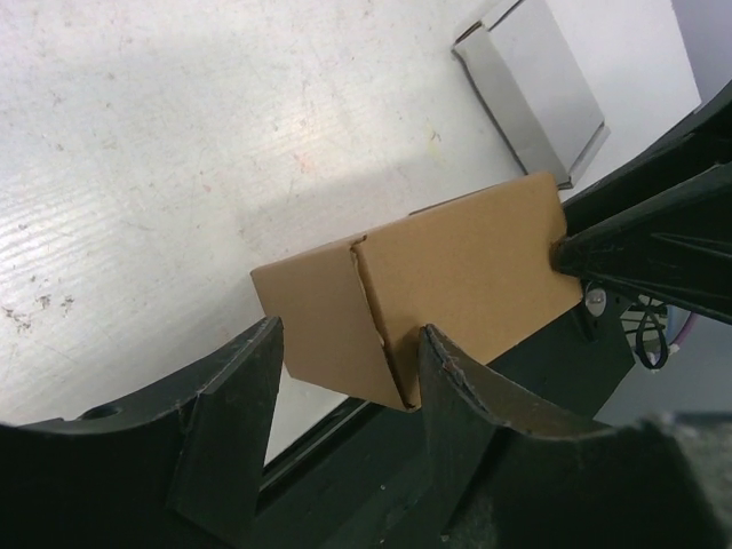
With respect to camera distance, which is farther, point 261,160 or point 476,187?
point 476,187

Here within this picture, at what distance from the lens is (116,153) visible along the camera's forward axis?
198 millimetres

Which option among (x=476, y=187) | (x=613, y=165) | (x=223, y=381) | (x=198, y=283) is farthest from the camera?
(x=613, y=165)

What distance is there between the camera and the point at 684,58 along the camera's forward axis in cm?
51.3

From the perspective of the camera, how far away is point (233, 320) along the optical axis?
0.221 metres

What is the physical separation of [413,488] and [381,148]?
0.207m

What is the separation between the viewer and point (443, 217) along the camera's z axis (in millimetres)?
158

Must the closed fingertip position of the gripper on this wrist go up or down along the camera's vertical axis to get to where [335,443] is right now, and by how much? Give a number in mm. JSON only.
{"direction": "down", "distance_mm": 73}

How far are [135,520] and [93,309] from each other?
0.154 metres

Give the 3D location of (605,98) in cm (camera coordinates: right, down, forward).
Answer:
(22.5, -16.8, 41.4)

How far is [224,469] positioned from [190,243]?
0.143 m

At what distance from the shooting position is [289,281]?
7.39 inches

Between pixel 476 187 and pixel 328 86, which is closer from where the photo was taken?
pixel 328 86

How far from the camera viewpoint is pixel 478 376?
0.313 feet

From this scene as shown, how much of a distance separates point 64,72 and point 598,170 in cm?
39.7

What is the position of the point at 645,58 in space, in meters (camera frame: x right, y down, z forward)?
(0.292, -0.228, 0.460)

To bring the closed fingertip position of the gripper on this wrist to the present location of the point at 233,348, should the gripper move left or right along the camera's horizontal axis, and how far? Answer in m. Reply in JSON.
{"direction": "left", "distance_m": 0.028}

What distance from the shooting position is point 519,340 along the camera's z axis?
174 millimetres

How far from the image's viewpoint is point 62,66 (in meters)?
0.189

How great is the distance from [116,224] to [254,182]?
6.8 cm

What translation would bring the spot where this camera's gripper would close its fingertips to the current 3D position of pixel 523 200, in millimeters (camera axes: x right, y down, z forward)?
(70, -49, 32)

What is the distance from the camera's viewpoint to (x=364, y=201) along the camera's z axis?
26.4cm

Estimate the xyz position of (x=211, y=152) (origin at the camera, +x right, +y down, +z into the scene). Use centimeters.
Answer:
(-7.5, -6.2, 21.9)

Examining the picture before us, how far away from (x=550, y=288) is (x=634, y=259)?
0.033 meters

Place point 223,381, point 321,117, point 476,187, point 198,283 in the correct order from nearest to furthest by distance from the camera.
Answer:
1. point 223,381
2. point 198,283
3. point 321,117
4. point 476,187

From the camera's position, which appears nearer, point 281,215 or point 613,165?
point 281,215

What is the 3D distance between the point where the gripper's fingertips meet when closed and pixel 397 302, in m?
0.019
